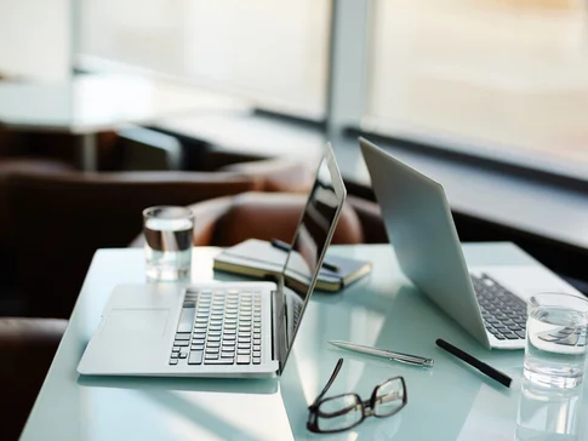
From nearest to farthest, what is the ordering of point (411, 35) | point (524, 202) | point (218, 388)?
point (218, 388) < point (524, 202) < point (411, 35)

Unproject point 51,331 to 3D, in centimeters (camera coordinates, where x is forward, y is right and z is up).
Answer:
(170, -45, -20)

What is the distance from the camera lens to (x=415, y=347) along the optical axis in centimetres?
139

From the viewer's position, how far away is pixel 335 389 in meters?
1.23

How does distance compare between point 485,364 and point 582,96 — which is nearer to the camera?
point 485,364

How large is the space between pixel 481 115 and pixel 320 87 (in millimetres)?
961

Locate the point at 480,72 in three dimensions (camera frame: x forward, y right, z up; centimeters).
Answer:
(322, 66, 52)

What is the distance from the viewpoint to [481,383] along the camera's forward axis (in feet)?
4.14

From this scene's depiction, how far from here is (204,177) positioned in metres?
2.60

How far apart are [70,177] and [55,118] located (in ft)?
2.17

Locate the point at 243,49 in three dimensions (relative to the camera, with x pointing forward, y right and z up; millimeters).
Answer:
(4555, -253, 852)

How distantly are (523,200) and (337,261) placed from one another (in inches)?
43.8

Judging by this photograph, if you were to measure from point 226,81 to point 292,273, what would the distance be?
11.0ft

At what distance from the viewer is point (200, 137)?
3.75 m

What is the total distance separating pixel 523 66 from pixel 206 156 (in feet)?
3.89

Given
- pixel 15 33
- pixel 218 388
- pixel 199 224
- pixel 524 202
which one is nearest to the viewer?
pixel 218 388

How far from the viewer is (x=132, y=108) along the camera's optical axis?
11.2ft

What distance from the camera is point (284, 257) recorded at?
1798 millimetres

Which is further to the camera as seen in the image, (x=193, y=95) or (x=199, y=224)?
(x=193, y=95)

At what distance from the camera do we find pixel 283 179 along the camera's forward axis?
272 cm

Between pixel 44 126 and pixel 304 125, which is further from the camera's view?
pixel 304 125

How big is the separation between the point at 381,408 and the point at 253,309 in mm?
377

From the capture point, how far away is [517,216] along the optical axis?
8.08 feet
